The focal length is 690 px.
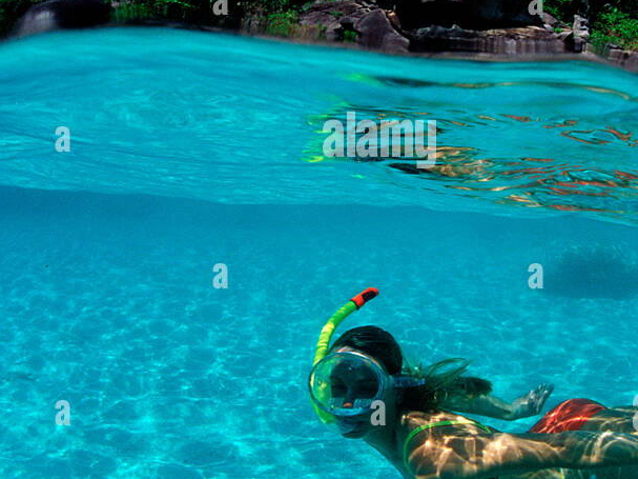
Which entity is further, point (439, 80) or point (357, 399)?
point (439, 80)

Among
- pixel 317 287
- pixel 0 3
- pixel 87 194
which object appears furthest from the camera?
pixel 0 3

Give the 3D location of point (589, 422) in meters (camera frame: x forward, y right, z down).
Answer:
(5.28, 2.09, 1.40)

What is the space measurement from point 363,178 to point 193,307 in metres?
5.15

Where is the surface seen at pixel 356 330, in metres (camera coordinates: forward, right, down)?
(4.86, 0.28, 0.62)

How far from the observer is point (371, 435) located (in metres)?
4.73

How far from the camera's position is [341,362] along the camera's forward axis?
436 centimetres

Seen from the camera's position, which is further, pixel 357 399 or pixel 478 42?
pixel 478 42

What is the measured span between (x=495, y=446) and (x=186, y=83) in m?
8.15

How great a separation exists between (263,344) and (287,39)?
7365 millimetres

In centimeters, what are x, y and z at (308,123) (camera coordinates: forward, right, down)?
(1202, -16, -203)

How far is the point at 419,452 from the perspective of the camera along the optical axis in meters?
4.38

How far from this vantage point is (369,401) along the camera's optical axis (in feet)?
14.3

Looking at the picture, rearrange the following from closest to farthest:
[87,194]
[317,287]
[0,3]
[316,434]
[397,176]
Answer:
1. [316,434]
2. [397,176]
3. [317,287]
4. [87,194]
5. [0,3]

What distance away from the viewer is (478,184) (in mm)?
15313

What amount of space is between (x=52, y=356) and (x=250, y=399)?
448 cm

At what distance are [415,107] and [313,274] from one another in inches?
479

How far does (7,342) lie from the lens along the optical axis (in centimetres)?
1496

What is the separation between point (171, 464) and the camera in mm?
10385

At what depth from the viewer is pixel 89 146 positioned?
1660 cm

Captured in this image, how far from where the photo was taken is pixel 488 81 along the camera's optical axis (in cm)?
904

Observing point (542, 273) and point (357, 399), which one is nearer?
point (357, 399)

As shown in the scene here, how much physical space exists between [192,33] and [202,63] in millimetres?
891
